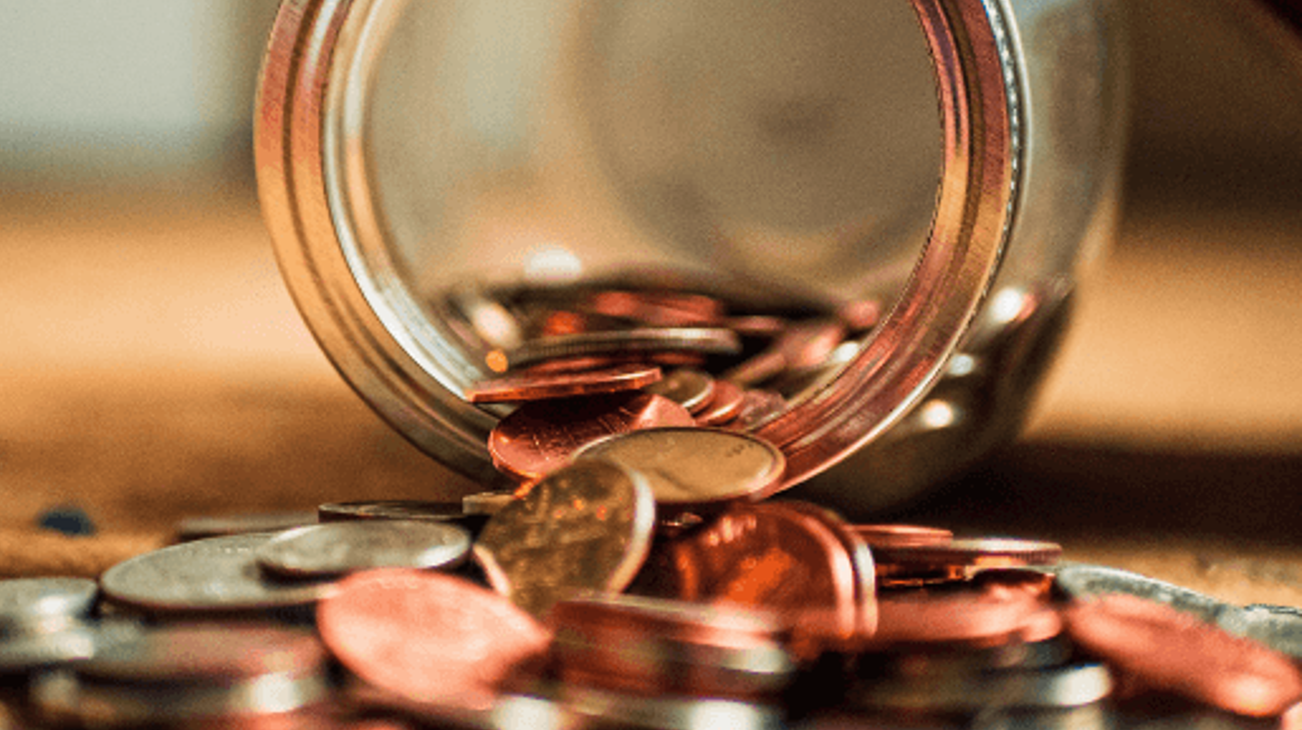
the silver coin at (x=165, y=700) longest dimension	0.02m
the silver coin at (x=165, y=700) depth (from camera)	0.16m
